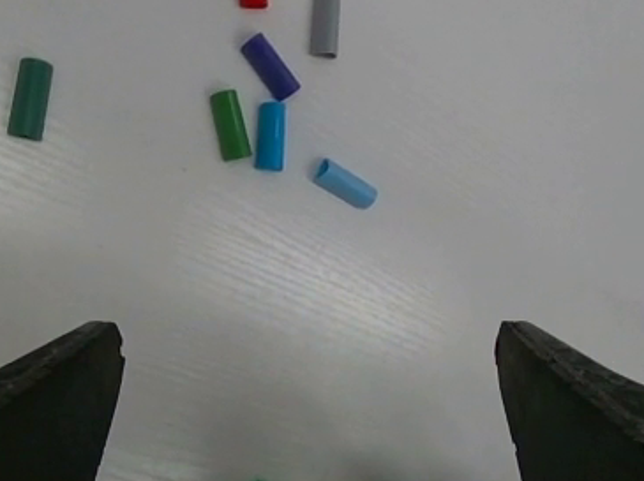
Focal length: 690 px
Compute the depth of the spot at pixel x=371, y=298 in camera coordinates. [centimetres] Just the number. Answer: 34.3
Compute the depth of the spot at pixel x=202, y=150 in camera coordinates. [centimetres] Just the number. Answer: 30.3
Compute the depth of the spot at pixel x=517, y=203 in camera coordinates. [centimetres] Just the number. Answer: 38.2
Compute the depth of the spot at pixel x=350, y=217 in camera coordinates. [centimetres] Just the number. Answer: 33.7
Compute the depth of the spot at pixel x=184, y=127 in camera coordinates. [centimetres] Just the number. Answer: 29.9
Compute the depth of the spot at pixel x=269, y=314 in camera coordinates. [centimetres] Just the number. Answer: 31.9
